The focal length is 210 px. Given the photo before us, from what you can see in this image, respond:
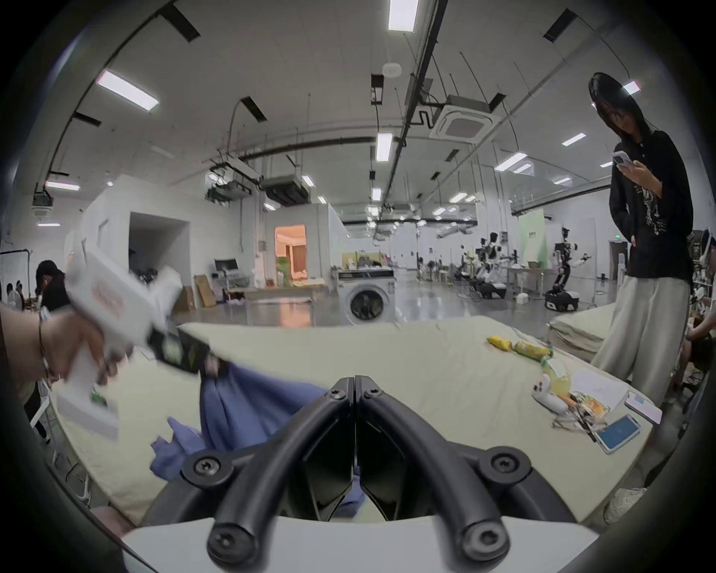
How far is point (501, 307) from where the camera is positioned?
3.545 metres

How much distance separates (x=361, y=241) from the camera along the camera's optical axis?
8409 mm

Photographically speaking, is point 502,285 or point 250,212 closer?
point 502,285

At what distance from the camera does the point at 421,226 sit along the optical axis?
8179 millimetres

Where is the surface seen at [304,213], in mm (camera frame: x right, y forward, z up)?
(-1874, 6891, 2534)

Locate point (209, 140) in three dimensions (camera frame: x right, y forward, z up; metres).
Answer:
(-4.815, 4.597, 4.734)

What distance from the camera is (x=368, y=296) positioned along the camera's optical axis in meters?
2.305

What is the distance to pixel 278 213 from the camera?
6906mm

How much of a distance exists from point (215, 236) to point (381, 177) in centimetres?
717.1

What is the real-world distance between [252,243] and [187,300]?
2.858 m

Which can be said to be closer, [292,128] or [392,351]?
[392,351]

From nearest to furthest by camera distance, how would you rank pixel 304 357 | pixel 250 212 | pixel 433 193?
pixel 304 357, pixel 250 212, pixel 433 193

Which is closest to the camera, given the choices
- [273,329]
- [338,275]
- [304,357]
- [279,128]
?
[304,357]

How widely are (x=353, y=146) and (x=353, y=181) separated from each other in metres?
1.999

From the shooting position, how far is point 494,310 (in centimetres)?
343.0

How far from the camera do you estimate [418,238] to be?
26.543ft

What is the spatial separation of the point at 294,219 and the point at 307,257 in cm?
144.0

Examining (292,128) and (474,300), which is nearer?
(474,300)

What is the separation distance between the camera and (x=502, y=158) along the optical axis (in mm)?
5814

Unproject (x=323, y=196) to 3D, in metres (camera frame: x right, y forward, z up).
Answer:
(-1.585, 8.890, 4.085)

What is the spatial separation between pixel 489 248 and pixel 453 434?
5.148m

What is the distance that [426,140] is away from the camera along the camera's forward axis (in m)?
6.181

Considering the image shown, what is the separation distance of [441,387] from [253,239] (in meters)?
7.065
